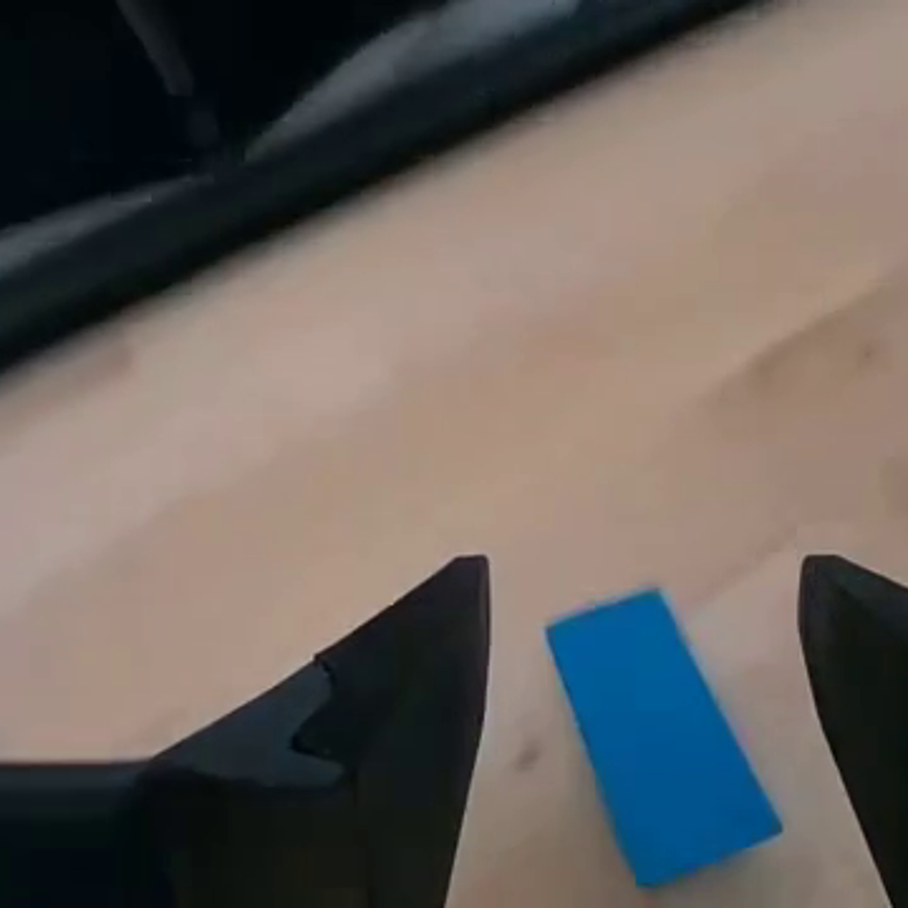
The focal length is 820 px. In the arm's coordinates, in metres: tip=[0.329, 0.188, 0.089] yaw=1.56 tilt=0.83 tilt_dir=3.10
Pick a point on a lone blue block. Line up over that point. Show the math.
Lone blue block: pixel (662, 735)
Spot straight below the gripper: (600, 715)
Error right in the image ≈ 0.013 m
Error up in the image ≈ -0.005 m
Image right, in the arm's axes = (cos(yaw), sin(yaw)) = (cos(1.56), sin(1.56)) = (0.011, 1.000)
Image up, in the arm's axes = (-sin(yaw), cos(yaw)) = (-1.000, 0.011)
Move = error right · image right + error up · image up = 0.013 · (0.011, 1.000) + (-0.005) · (-1.000, 0.011) = (0.005, 0.013) m
New position = tip + move = (0.329, 0.188) + (0.005, 0.013) = (0.334, 0.201) m
Distance to move = √(0.005² + 0.013²) = 0.014 m
Lined up to begin with (within 0.02 m)? 0.014 < 0.02, so yes
